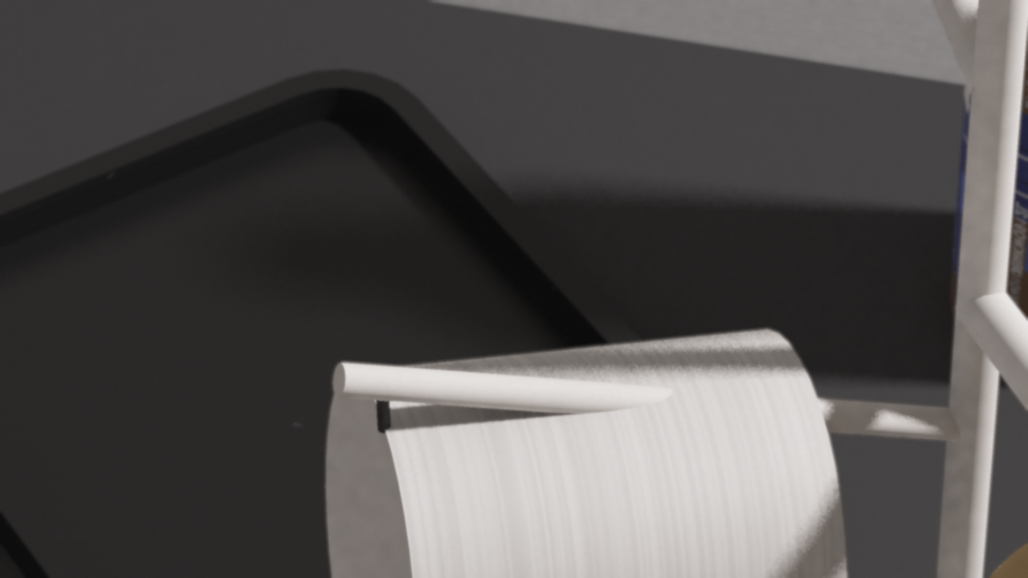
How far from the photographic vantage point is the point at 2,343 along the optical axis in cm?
121.5

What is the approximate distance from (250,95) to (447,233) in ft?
0.239

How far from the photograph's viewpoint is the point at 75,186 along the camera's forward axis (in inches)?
48.99

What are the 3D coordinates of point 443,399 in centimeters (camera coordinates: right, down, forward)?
(-1.3, 2.1, 84.0)

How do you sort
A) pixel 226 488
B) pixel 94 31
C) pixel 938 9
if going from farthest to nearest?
pixel 94 31 > pixel 226 488 > pixel 938 9

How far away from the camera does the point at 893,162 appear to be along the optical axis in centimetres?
126.8

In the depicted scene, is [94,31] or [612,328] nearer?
[612,328]

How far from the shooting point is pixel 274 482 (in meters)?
1.176

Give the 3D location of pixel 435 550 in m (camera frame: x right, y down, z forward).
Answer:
(-0.014, 0.048, 0.835)

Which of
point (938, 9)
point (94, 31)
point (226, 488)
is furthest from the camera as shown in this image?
point (94, 31)

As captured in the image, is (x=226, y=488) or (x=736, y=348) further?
(x=226, y=488)

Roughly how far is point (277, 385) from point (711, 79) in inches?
6.86

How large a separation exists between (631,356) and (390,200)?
1.281ft

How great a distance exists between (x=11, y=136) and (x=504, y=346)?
16.7 centimetres

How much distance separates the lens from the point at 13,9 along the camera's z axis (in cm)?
132.3

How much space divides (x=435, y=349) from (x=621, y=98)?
4.64 inches

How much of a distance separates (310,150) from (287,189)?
17mm

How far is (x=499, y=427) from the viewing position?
84.8cm

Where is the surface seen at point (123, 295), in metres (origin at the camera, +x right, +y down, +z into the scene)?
(-0.106, 0.002, 1.228)

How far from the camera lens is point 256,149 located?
1.271m

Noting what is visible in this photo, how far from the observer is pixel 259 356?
121.0 cm

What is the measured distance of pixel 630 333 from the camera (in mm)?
1197

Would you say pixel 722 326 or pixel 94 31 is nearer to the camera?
pixel 722 326
